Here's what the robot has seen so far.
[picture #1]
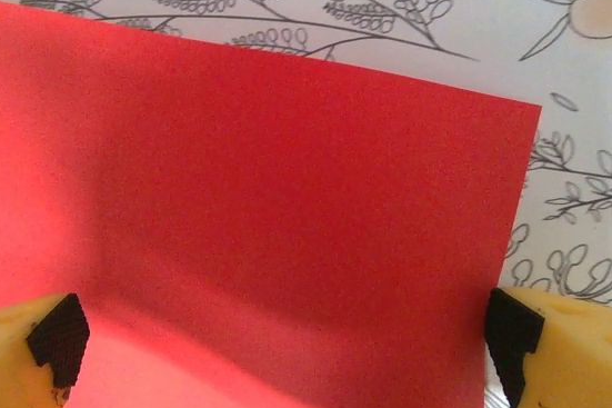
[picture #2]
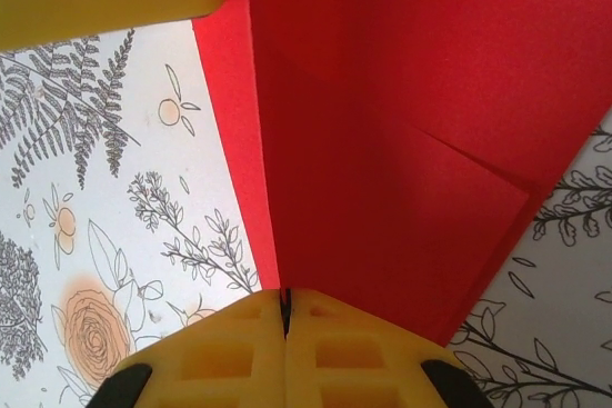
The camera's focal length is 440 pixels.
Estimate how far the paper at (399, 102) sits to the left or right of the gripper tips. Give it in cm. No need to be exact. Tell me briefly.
2 centimetres right.
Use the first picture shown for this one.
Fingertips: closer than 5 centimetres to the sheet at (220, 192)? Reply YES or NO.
YES
